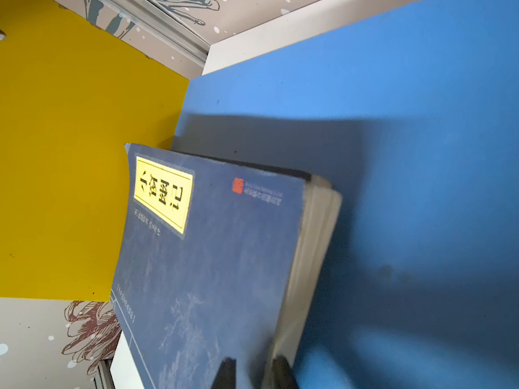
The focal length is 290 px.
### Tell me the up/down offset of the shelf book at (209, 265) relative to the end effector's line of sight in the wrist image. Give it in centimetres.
Up 0.6 cm.

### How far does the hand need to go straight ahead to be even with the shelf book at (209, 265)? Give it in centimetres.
4.4 cm.

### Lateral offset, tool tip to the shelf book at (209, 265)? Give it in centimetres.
Left 1.8 cm.

